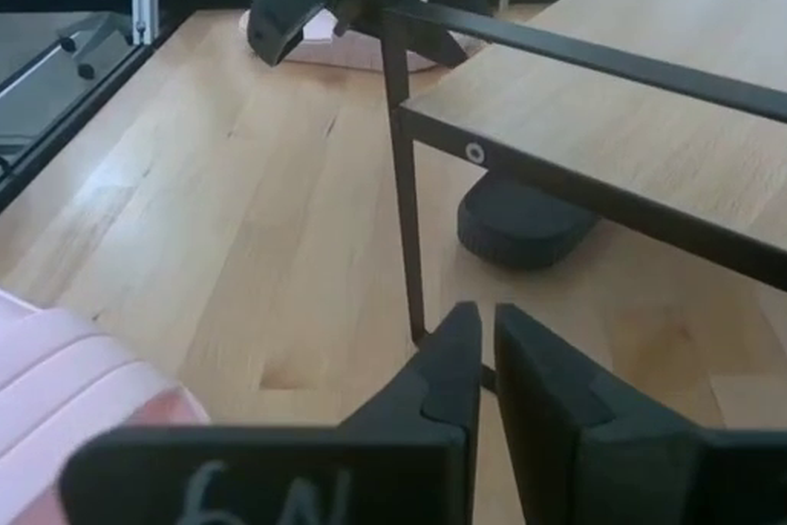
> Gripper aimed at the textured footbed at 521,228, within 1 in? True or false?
False
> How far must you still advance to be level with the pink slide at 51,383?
7.4 cm from the fingertips.
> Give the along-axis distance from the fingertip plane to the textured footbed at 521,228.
19.6 cm ahead.
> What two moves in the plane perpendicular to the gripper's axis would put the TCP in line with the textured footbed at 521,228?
Go 3.8 cm right and 3.9 cm down.
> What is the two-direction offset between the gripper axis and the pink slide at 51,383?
It's 17.0 cm left and 6.6 cm down in the gripper's frame.
